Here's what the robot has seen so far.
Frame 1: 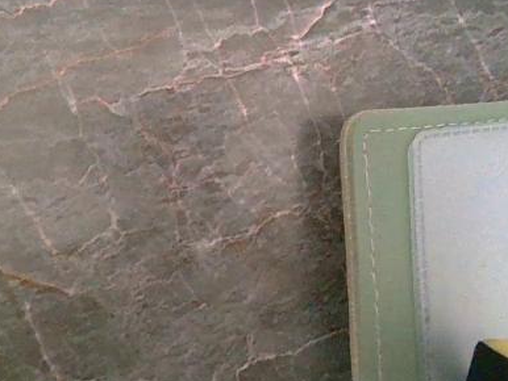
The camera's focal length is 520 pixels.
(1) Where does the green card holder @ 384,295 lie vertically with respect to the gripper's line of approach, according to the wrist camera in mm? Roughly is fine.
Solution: up 9 millimetres
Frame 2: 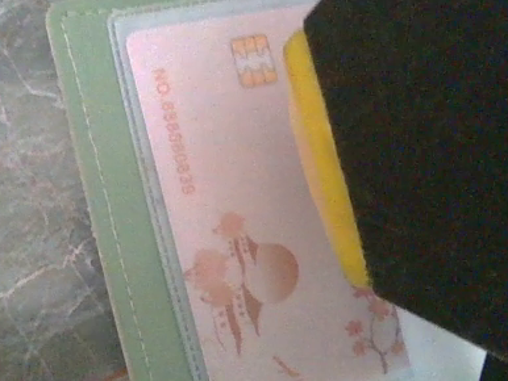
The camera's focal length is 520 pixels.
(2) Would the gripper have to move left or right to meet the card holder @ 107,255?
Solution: left
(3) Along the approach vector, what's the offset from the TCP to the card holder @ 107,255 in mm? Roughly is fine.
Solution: roughly 19 millimetres
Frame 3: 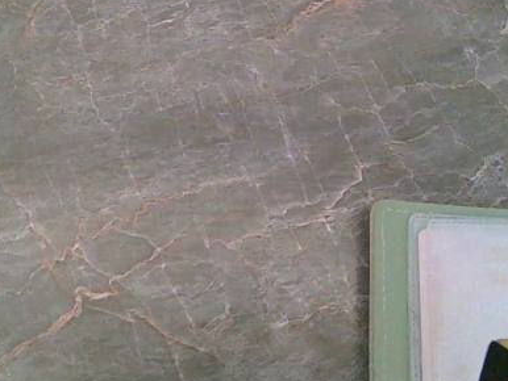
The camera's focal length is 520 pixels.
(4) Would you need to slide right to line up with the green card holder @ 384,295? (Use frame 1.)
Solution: yes
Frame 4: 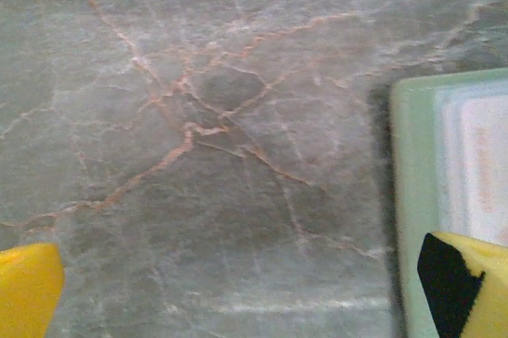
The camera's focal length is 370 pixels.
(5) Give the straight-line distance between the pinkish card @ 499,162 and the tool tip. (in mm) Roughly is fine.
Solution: roughly 98 millimetres
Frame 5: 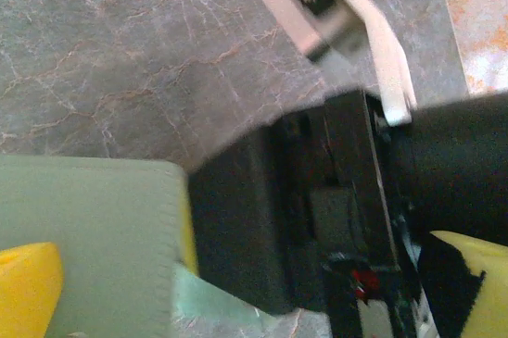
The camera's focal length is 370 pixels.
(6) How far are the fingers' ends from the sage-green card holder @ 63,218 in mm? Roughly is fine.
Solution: roughly 52 millimetres
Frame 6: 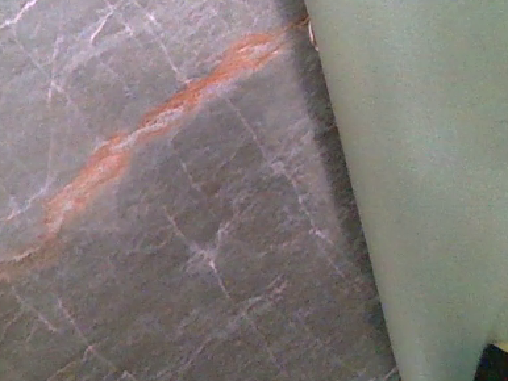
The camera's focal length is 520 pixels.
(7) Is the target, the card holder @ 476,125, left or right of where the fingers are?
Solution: right
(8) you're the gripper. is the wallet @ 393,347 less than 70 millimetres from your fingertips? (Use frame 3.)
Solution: no
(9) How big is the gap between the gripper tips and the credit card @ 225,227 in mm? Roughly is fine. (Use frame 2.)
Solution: roughly 29 millimetres
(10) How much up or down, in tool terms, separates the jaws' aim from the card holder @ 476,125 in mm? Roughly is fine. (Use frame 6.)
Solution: up 45 millimetres
